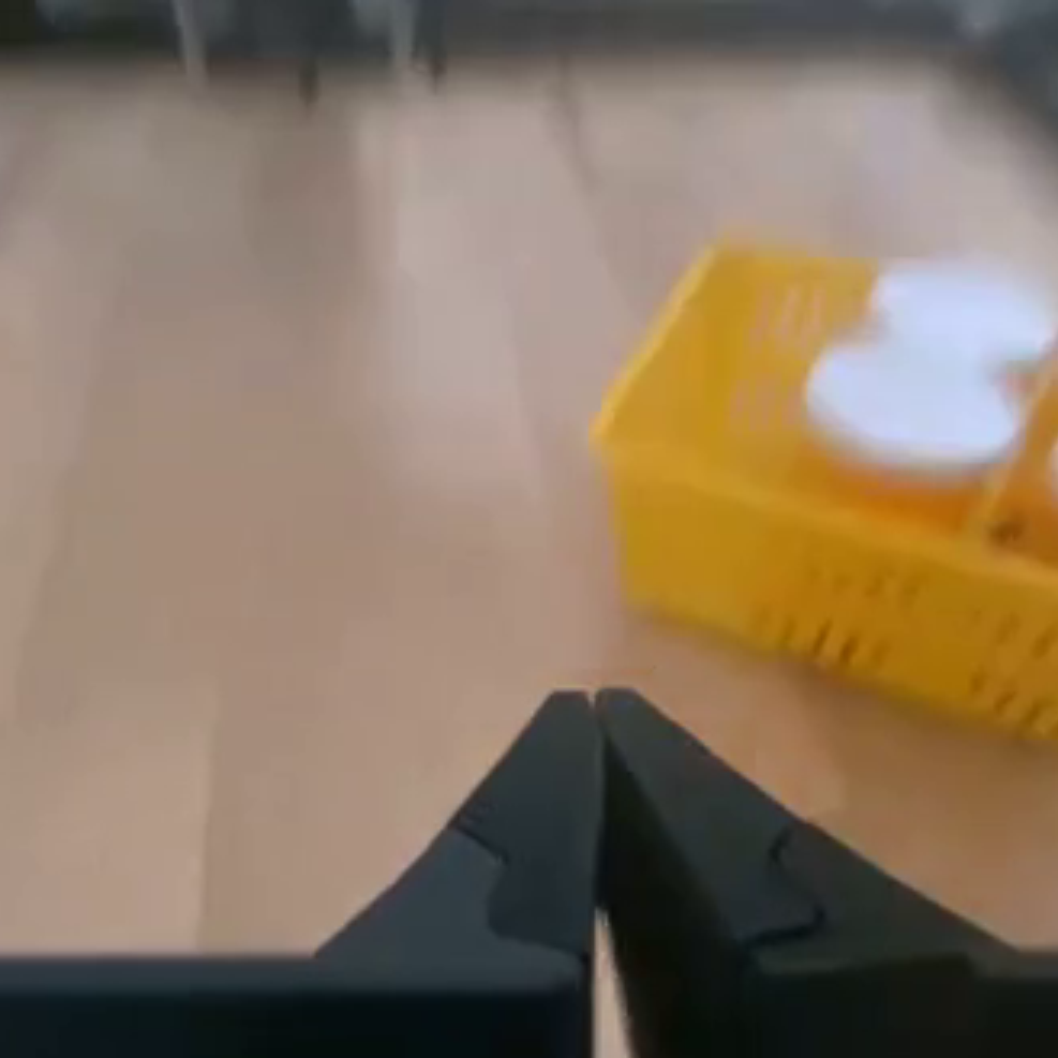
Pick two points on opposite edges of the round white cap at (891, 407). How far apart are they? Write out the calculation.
Physical span: about 4.3 cm
Edges: (808, 382), (1014, 445)
Span in the image = sqrt((1014 - 808)^2 + (445 - 382)^2) = 215 px
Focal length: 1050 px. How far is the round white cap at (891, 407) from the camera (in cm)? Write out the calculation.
Depth = focal length * physical span / span in the image = 1050 * 4.3 / 215 = 21.0 cm
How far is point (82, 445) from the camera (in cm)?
31.3
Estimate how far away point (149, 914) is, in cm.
20.6
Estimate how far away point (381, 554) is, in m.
0.284
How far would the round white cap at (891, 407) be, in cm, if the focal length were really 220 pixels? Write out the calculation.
Depth = focal length * physical span / span in the image = 220 * 4.3 / 215 = 4.4 cm
